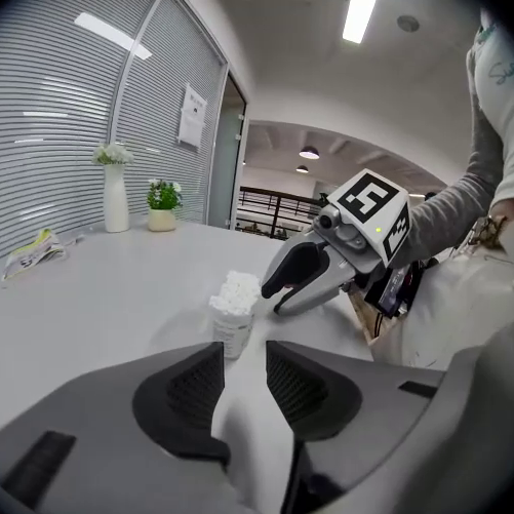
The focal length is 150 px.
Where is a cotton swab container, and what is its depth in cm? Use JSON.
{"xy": [231, 309], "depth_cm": 12.8}
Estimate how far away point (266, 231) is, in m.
3.405
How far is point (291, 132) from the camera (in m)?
3.032
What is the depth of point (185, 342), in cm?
16.8
